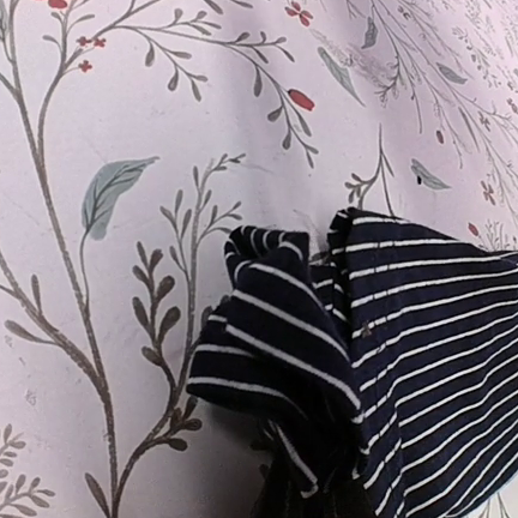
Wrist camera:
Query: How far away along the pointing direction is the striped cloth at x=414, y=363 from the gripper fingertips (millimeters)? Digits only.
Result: 25
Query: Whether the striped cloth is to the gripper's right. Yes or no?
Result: Yes.
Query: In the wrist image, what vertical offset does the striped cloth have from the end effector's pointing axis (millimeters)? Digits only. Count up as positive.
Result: 9
